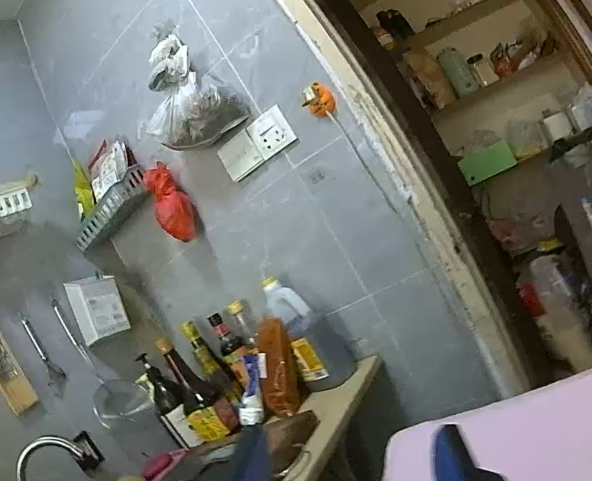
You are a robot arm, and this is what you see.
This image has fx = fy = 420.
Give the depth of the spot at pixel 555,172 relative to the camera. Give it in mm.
Close to 1184 millimeters.
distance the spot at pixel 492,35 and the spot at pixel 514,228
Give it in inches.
Looks like 38.4 inches.
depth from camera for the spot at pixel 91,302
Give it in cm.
It's roughly 91.1 centimeters from the lens.
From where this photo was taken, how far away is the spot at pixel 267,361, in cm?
Close to 81.8 centimeters.
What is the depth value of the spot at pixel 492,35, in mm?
1746 millimeters, roughly.
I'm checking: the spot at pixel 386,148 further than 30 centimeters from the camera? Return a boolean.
True
